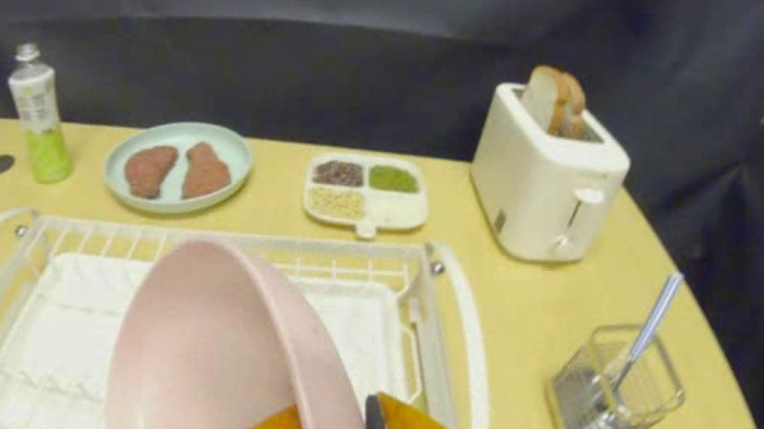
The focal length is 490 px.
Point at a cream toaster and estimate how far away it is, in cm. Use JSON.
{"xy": [548, 175], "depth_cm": 51.5}
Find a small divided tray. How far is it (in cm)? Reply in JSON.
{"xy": [364, 193], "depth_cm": 66.3}
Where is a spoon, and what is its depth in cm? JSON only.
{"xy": [650, 327], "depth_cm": 33.7}
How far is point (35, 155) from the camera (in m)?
0.573
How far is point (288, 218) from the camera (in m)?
0.622
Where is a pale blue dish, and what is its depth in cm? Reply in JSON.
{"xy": [178, 169], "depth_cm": 68.0}
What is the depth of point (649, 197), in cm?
89.8
